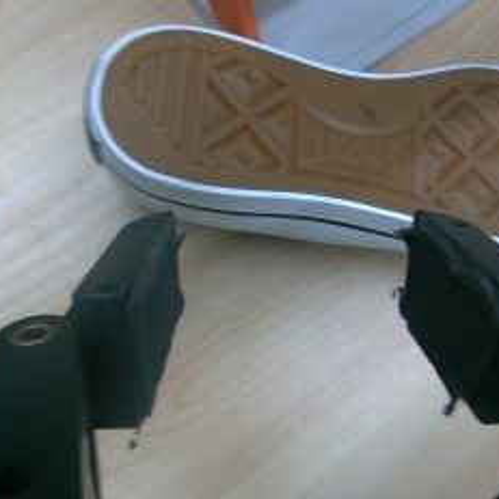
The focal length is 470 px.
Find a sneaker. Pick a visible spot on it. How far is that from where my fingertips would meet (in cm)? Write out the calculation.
Where the fingertips would meet: at (284, 239), depth ~ 10.8 cm
Sneaker: at (258, 141), depth ~ 17.2 cm
Ahead = object depth - fingertip depth = 17.2 - 10.8 = 6.4 cm
Right of the fingertips ~ -0.7 cm
Down from the fingertips ~ -3.9 cm
Straight-line distance = sqrt(ahead**2 + right**2 + down**2) = sqrt(6.4**2 + (-0.7)**2 + (-3.9)**2) = 7.5 cm
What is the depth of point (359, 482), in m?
0.222
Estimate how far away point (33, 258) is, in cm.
21.9
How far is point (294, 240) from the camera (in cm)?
24.0
